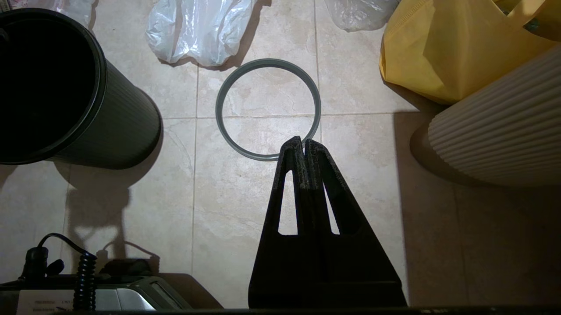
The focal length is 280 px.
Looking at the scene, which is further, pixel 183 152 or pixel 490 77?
pixel 183 152

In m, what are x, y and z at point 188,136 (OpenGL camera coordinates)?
(-0.227, 0.052, -0.688)

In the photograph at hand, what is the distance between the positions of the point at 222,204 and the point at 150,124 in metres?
0.25

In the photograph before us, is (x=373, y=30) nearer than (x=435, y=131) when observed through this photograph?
No

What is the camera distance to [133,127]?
0.57 m

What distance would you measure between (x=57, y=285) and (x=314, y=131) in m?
0.55

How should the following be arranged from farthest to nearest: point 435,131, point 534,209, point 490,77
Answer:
1. point 534,209
2. point 435,131
3. point 490,77

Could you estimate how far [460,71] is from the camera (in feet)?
1.68

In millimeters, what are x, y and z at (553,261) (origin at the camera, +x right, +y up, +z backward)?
(614, -237, -623)

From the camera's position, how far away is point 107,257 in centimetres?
64.4

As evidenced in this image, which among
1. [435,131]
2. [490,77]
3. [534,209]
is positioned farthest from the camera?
[534,209]

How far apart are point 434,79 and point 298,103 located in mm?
302

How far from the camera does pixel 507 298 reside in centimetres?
61.1

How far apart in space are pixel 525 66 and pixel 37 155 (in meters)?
0.70

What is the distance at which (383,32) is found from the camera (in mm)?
719

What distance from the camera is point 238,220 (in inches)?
25.78

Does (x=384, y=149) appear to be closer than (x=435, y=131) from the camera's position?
No

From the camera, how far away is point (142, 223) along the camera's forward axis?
2.154 feet

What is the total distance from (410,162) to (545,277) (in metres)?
0.39

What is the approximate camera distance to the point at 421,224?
643mm

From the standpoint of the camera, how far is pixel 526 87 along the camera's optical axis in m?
0.35

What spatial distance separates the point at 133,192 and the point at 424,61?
714 mm

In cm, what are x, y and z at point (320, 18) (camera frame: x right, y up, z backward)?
(10.2, 36.3, -72.8)
